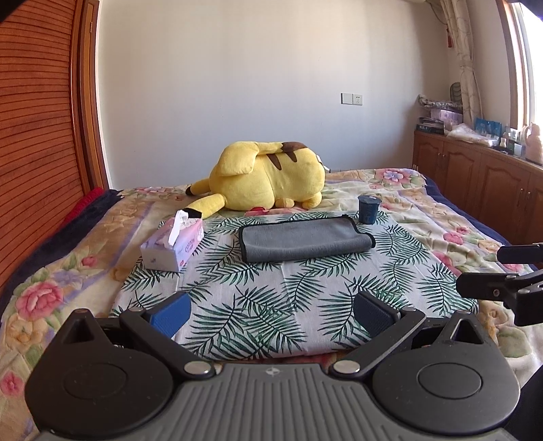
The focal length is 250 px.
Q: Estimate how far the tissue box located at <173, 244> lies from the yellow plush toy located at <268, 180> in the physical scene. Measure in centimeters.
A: approx 41.4 centimeters
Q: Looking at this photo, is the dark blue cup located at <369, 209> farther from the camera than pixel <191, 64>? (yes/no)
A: no
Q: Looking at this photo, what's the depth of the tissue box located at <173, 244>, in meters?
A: Somewhere near 0.464 meters.
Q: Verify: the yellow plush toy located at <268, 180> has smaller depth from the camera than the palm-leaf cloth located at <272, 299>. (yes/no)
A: no
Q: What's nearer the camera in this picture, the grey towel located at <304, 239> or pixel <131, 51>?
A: The grey towel located at <304, 239>, by the look of it.
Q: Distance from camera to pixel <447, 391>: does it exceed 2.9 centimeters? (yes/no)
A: yes
